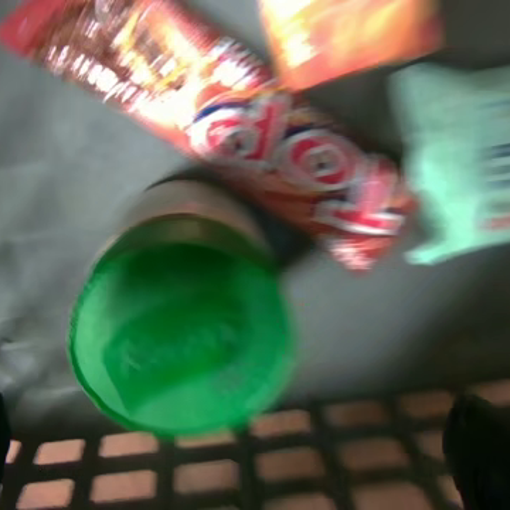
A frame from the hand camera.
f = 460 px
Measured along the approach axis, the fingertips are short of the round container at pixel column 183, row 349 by 3.0 centimeters.
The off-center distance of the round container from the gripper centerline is 1.0 centimeters left.
